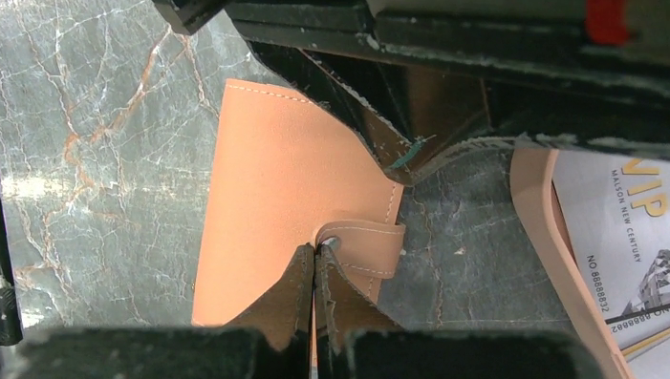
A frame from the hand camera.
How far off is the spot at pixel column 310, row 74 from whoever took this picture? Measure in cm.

11.3 cm

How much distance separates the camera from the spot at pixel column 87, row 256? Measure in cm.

19.3 cm

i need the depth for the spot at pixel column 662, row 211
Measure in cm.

16.2 cm

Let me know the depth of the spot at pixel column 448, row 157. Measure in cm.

10.5 cm

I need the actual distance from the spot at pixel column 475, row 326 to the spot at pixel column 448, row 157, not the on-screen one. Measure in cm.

11.0 cm

